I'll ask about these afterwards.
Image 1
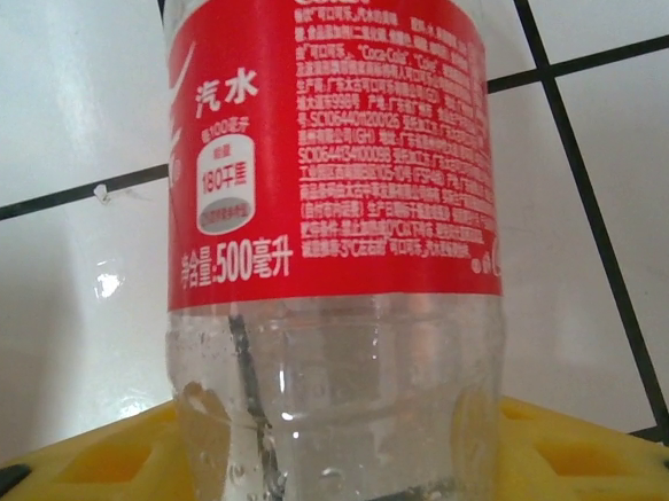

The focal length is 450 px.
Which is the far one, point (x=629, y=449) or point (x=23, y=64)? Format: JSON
{"estimate": "point (x=23, y=64)"}

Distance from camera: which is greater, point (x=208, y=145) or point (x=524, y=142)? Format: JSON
{"estimate": "point (x=524, y=142)"}

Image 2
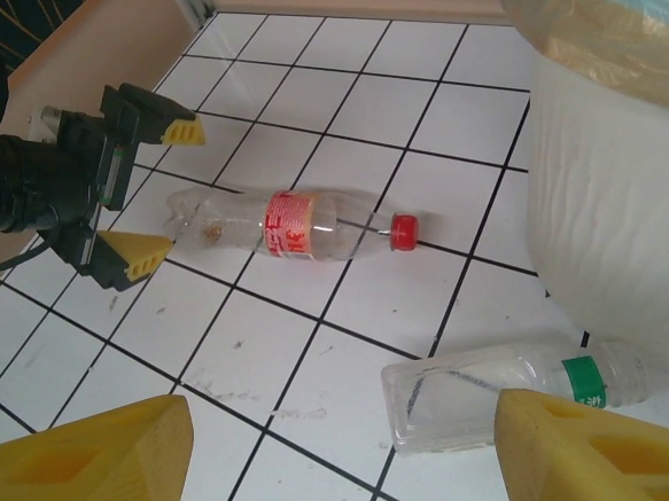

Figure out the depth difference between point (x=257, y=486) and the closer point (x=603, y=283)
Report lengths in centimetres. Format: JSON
{"estimate_cm": 8.0}

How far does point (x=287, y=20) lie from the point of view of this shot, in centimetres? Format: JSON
{"estimate_cm": 64.7}

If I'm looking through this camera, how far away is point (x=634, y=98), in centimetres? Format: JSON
{"estimate_cm": 14.9}

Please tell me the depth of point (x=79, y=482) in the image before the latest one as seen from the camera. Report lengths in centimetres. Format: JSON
{"estimate_cm": 6.0}

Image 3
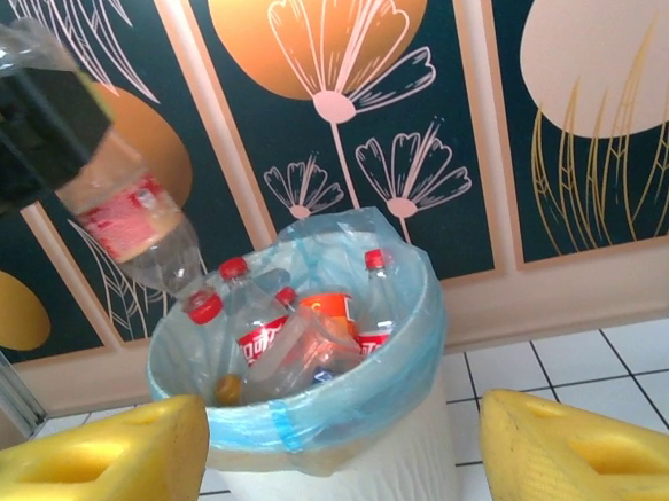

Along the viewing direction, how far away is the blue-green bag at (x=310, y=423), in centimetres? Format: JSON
{"estimate_cm": 29.7}

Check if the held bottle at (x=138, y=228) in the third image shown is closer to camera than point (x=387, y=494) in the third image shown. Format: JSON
{"estimate": true}

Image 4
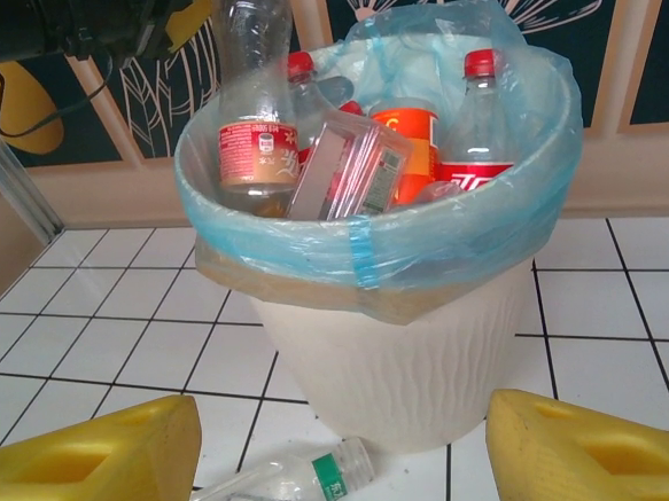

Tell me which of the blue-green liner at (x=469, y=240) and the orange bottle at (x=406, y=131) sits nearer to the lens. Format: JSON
{"estimate": "blue-green liner"}

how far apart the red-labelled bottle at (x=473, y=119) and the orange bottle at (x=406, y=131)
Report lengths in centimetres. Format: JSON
{"estimate_cm": 5.6}

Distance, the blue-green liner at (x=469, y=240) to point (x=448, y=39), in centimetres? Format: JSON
{"estimate_cm": 22.6}

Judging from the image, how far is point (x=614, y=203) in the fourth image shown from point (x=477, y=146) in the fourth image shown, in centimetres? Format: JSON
{"estimate_cm": 39.3}

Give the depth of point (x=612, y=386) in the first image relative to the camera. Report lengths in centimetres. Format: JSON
{"estimate_cm": 11.6}

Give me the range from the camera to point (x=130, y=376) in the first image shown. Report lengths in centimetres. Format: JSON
{"estimate_cm": 11.9}

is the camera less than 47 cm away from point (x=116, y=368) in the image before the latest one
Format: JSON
{"estimate": false}

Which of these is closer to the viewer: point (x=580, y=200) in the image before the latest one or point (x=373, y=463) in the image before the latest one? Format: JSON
{"estimate": "point (x=373, y=463) in the image before the latest one"}

